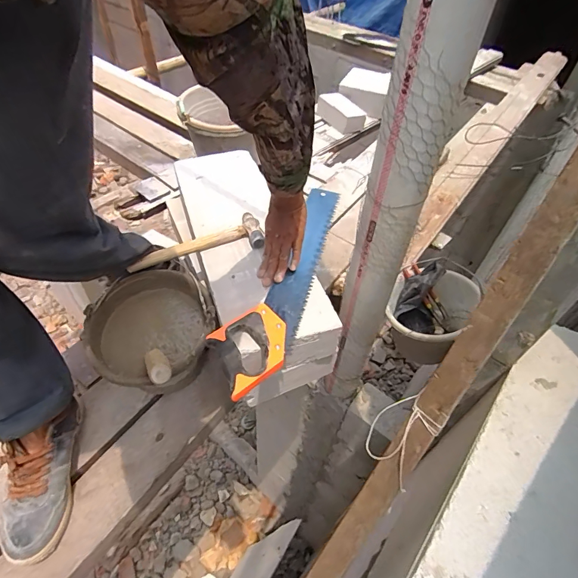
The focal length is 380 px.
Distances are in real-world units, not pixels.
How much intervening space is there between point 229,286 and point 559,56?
247.4cm

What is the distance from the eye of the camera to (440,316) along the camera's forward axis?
1.010 m

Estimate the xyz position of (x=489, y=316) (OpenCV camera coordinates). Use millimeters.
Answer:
(147, 21, 284)

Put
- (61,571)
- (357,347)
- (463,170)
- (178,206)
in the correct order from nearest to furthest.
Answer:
1. (61,571)
2. (357,347)
3. (178,206)
4. (463,170)

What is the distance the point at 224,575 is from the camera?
2.070m

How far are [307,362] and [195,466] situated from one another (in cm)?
197.2

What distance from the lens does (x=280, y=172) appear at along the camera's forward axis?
533 millimetres

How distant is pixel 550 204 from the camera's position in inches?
10.14

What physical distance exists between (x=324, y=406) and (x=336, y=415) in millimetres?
41

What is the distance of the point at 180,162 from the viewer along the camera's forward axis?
1.000 m

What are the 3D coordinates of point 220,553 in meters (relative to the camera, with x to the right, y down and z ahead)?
(-0.391, 1.494, 2.116)

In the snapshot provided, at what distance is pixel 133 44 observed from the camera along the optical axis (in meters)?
2.104

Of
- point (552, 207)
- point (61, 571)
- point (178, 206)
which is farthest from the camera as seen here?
point (178, 206)

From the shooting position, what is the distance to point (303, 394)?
3.661 feet

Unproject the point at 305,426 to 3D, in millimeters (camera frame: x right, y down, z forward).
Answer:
(53, 448, 1230)

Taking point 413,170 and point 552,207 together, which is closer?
point 552,207

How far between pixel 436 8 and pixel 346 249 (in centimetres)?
68.8

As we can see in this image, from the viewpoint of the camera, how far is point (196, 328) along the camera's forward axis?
73.4 centimetres

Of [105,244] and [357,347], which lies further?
[357,347]

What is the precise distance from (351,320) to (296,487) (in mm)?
1269

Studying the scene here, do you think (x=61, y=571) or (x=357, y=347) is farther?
(x=357, y=347)

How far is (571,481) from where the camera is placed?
30.9 cm

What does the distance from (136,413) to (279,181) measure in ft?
1.736
